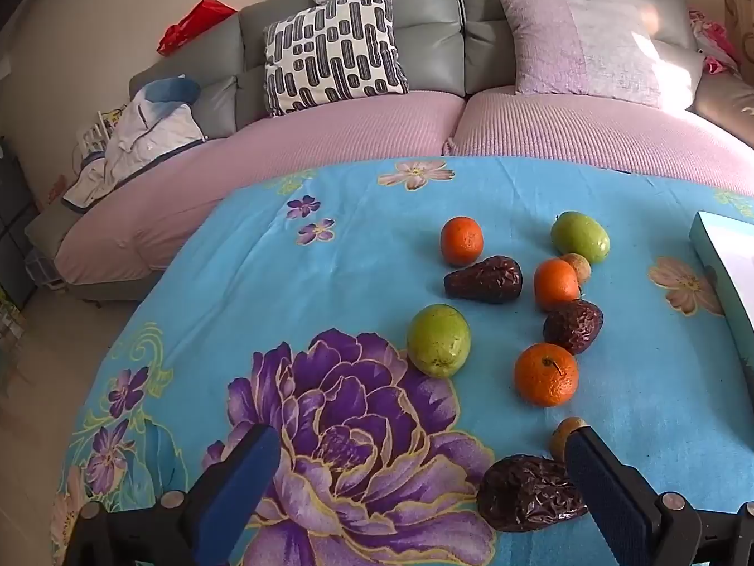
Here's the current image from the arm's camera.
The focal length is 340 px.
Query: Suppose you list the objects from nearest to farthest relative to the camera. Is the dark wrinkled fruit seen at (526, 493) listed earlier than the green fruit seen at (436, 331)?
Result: yes
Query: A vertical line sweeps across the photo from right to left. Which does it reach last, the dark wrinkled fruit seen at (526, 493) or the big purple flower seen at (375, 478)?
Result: the big purple flower
